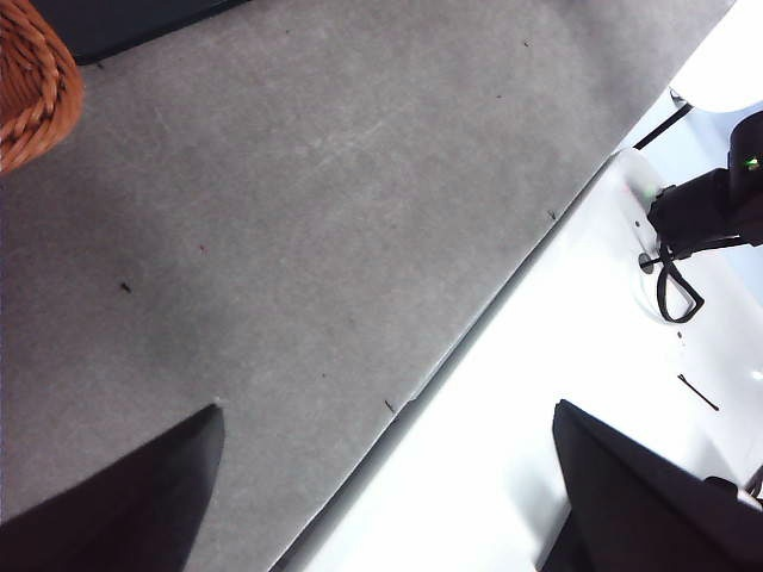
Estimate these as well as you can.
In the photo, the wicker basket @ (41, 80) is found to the left of the gripper.
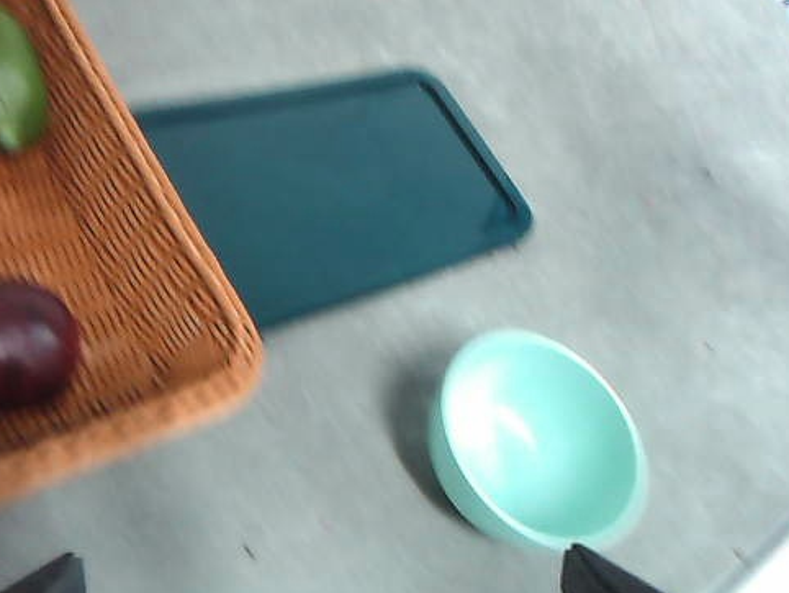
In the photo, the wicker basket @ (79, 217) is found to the left of the gripper.
